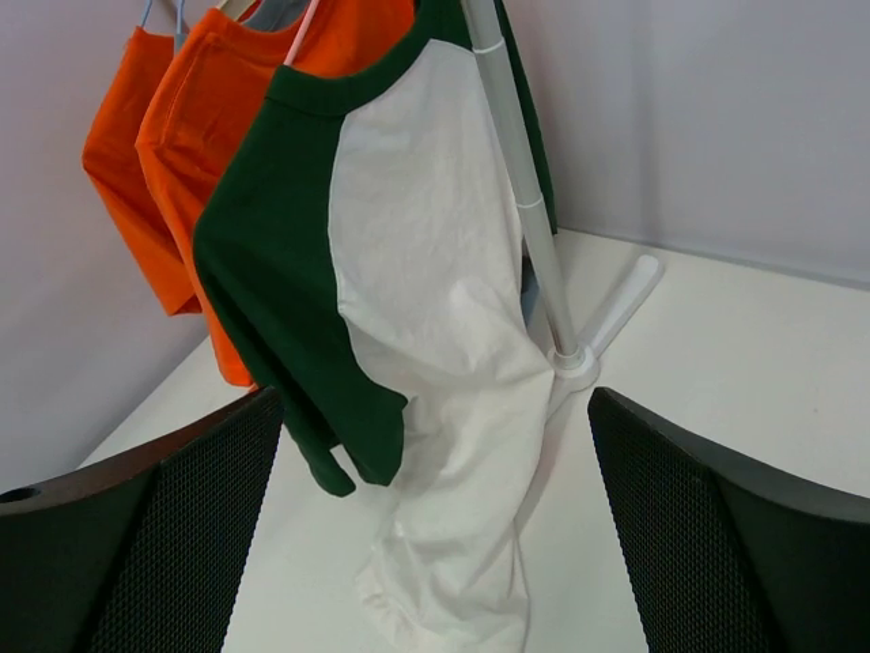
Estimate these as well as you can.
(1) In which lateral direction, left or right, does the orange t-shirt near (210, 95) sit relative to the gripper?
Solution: To bring the tool in line with the orange t-shirt near (210, 95), nudge it left.
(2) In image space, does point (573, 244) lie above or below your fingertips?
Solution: In the image, point (573, 244) is above the fingertips.
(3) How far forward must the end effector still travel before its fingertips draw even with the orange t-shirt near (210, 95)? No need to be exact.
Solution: The gripper's remaining advance to be level with the orange t-shirt near (210, 95) is 0.30 m.
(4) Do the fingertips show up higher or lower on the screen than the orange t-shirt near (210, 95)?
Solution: The fingertips are lower in the image.
